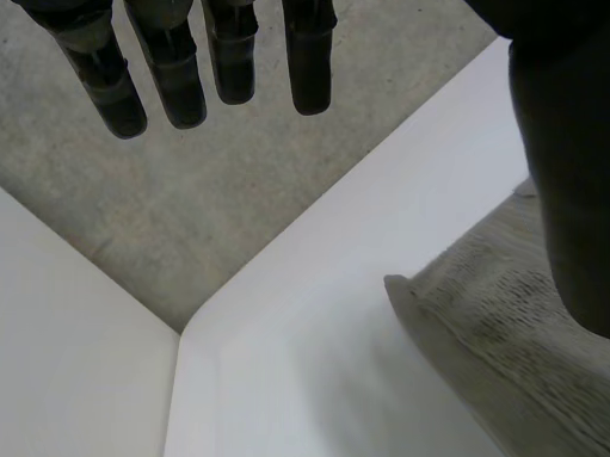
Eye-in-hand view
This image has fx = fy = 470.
Which is farther out, pixel (56,227) or the white wall @ (37,382)? The farther one is pixel (56,227).
What distance separates pixel (467,127) from the camera, in inches? Approximately 17.5 in.
Quick one: depth of pixel (458,384), in inches? I'd say 8.8 in.
The white wall @ (37,382) from pixel (475,201), distance, in inches? ~13.6 in
Tell me the distance between the camera and pixel (408,438). [inches] I'd estimate 8.7 in.
Is pixel (17,401) less than 24 in from the camera? Yes or no? yes
